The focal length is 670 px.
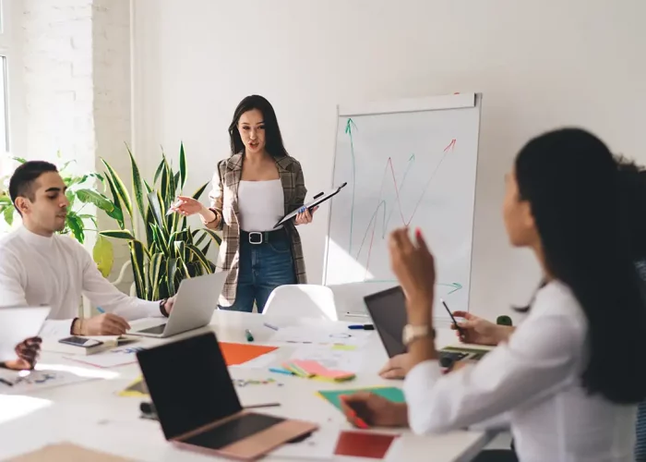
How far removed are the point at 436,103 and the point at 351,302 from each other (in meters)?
1.16

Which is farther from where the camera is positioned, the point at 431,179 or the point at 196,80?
the point at 196,80

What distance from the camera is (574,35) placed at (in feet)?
11.0

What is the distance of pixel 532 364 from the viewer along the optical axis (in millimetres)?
1152

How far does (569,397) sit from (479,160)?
2.50m

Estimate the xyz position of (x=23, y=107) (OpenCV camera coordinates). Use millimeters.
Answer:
(-2081, -856, 4637)

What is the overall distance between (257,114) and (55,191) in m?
1.16

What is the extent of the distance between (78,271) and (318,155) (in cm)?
179

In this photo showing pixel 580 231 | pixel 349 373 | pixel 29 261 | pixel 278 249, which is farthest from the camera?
pixel 278 249

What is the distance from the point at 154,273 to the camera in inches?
161

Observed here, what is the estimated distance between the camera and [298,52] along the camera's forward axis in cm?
411

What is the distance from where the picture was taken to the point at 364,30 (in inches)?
153

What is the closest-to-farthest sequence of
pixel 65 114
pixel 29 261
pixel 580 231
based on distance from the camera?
pixel 580 231 < pixel 29 261 < pixel 65 114

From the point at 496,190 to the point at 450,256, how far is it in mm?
455

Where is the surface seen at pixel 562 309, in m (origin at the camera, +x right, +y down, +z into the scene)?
(0.42, 0.14, 1.17)

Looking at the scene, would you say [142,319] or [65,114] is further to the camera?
[65,114]

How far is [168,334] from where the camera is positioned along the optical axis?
7.58 feet

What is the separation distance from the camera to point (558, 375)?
1.17 metres

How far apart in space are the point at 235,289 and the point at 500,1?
2036mm

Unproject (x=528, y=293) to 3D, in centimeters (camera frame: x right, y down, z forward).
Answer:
(108, 33, 350)

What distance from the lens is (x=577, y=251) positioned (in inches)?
46.2

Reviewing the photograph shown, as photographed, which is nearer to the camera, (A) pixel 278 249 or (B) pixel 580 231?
(B) pixel 580 231

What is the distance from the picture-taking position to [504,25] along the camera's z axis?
3494 millimetres
